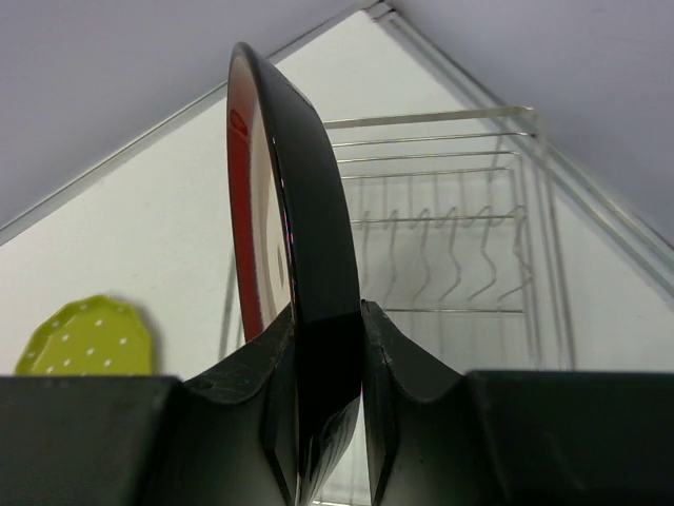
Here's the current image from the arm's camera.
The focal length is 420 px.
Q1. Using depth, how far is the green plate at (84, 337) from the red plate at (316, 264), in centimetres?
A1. Somewhere around 54.3 centimetres.

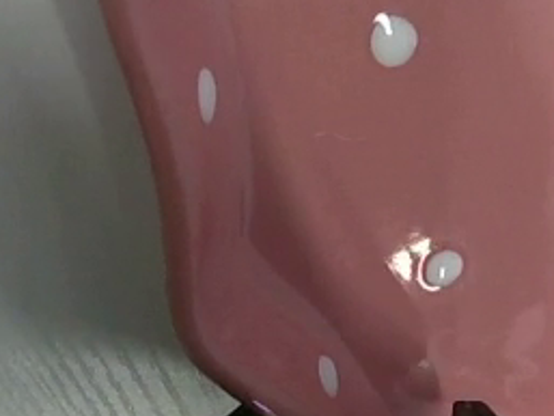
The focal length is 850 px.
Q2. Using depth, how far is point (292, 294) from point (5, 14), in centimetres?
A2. Somewhere around 5.3 centimetres.

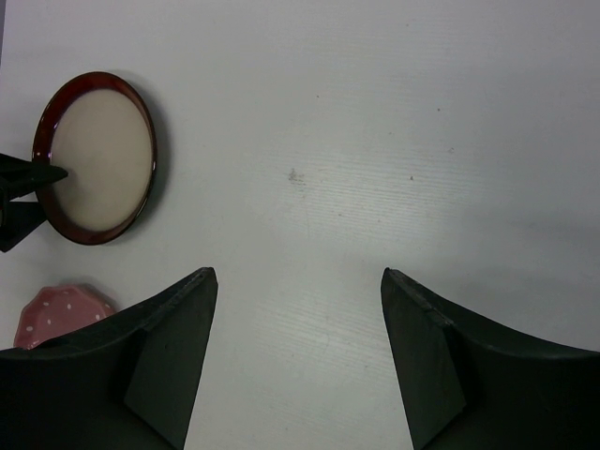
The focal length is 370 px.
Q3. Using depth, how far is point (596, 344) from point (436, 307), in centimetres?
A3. Somewhere around 26.2 centimetres.

